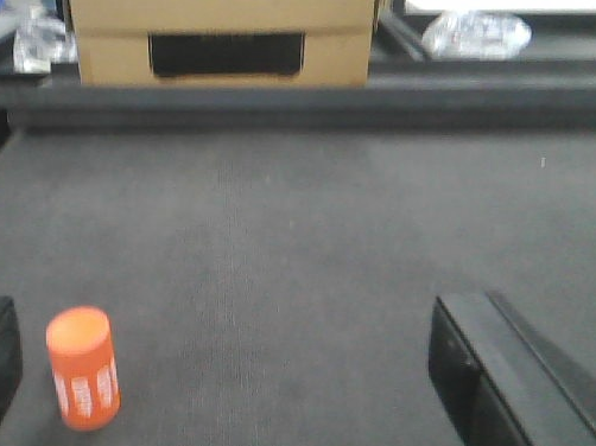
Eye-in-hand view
Query: Placing a thin print of this photo face down on a lightbox and looking down through the paper, which side would the smooth orange cylinder at (78, 336) appear on: left or right?
Result: right
Query: Is a right pan the correct fix for the cardboard box at (204, 10) being off-centre?
Result: no
Query: If someone blew on the smooth orange cylinder at (78, 336) from the side facing away from the middle of the photo, which way would it drift in the image, right or left?
Result: right
